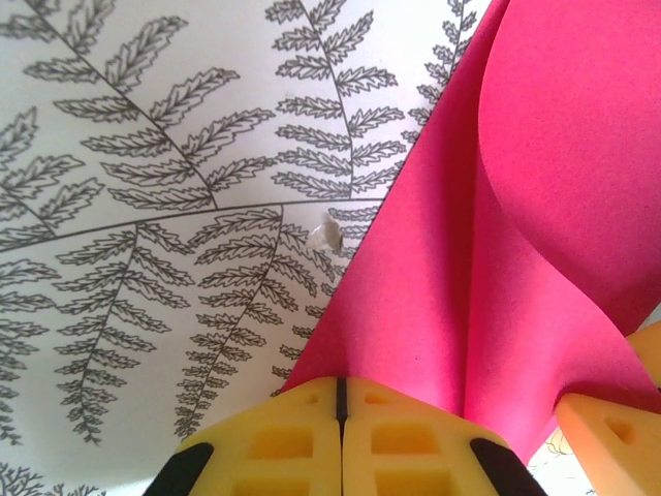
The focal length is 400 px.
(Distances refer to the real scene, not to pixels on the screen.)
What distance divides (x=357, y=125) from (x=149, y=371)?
0.060 m

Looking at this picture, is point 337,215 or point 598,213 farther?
point 598,213

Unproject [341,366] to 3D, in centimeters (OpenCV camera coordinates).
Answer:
(0.2, 2.6, 8.9)

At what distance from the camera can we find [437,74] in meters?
0.074

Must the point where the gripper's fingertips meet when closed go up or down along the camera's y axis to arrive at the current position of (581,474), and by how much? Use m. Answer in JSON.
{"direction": "down", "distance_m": 0.052}

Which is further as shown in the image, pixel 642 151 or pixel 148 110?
pixel 642 151

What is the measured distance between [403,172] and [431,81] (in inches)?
0.68

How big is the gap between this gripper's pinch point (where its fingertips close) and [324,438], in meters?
0.030

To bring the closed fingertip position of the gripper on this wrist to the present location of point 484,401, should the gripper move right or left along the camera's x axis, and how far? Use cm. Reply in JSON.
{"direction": "right", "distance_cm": 3.7}

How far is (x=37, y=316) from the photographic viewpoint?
66mm

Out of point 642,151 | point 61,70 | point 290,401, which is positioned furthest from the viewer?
point 642,151

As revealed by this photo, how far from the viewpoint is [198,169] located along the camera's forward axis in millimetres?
66

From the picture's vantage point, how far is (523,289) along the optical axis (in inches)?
3.47

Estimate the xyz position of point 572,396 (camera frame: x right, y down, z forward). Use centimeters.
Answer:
(6.1, 3.7, 10.1)

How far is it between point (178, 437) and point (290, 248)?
0.047m

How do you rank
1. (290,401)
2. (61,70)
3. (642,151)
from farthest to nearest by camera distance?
(642,151)
(290,401)
(61,70)

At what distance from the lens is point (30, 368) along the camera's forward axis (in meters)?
0.068

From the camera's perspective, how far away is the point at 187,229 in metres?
0.069

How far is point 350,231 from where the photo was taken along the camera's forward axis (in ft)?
0.262

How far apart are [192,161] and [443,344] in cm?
6.8

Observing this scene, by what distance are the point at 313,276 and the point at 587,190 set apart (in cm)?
7.0

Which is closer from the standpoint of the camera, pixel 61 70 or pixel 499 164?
pixel 61 70

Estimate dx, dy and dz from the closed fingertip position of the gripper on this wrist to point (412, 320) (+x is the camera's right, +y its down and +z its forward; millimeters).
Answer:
(16, -18, -4)

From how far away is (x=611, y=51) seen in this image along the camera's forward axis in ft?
0.277

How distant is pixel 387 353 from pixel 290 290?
0.028m

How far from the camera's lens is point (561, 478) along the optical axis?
0.148 m

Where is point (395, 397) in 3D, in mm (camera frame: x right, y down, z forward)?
(12, 29, 78)
